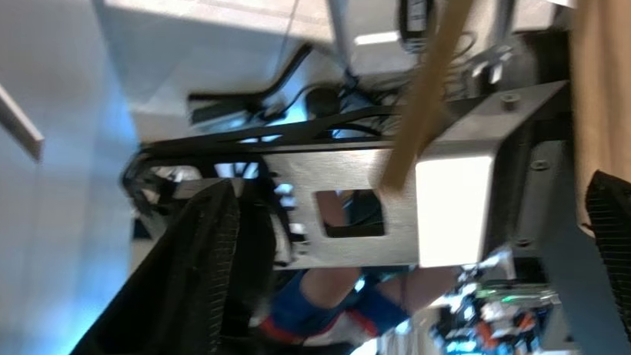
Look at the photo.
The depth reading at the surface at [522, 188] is 35.3 centimeters.
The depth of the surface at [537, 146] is 33.4 centimeters.
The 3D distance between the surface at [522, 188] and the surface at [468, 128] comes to 6.4 centimeters.
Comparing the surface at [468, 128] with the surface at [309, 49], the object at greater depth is the surface at [309, 49].
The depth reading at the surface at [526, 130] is 32.9 centimeters.
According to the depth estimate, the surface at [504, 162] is 33.0 centimeters from the camera.
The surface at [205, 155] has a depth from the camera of 38.3 centimeters.
